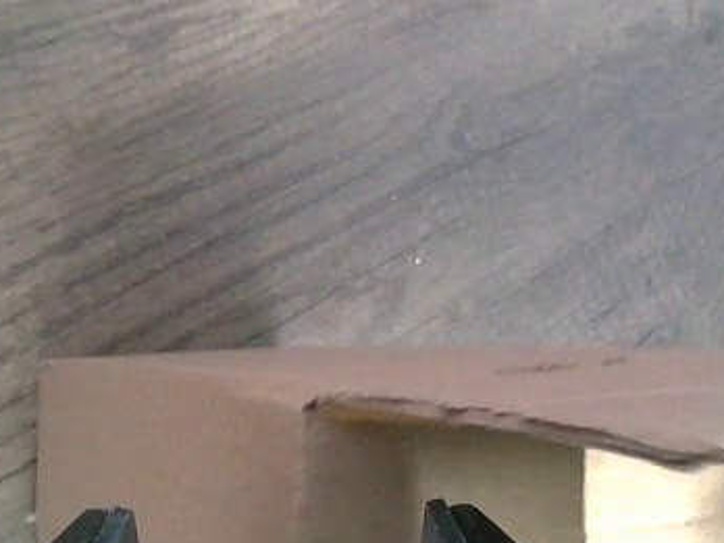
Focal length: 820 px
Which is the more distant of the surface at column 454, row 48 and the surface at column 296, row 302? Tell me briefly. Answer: The surface at column 454, row 48 is farther.
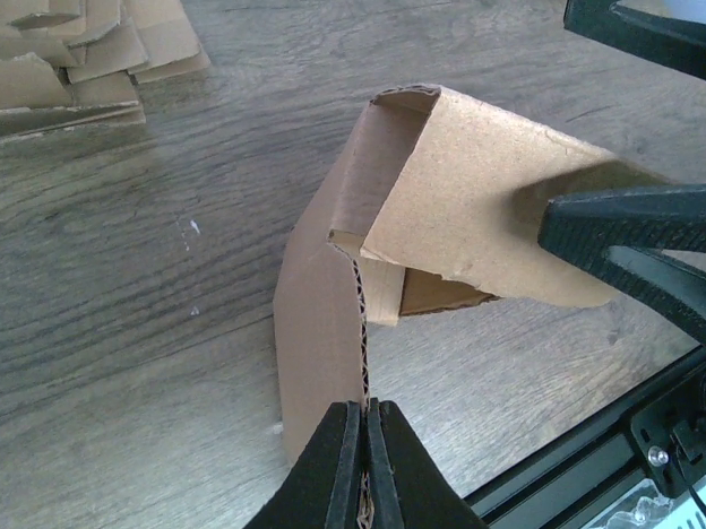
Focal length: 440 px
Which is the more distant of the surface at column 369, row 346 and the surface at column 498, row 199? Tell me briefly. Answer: The surface at column 369, row 346 is farther.
